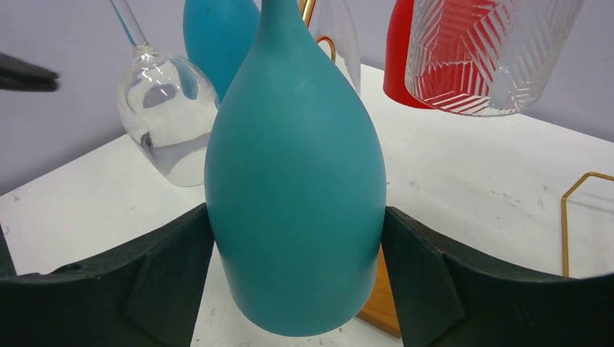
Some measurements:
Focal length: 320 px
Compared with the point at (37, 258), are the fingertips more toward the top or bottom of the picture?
top
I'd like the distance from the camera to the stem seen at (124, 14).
around 7.4 inches
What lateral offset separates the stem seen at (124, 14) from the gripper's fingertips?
left 4.2 inches
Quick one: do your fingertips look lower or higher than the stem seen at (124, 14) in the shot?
lower
